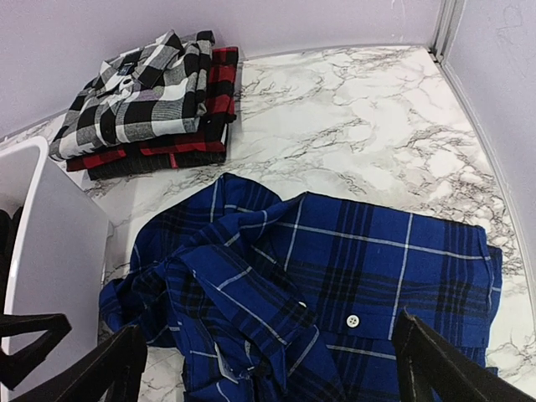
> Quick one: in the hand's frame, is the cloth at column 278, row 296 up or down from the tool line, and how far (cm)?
Down: 8 cm
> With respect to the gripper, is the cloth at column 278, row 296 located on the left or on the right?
Right
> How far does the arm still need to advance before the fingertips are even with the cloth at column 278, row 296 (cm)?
10 cm
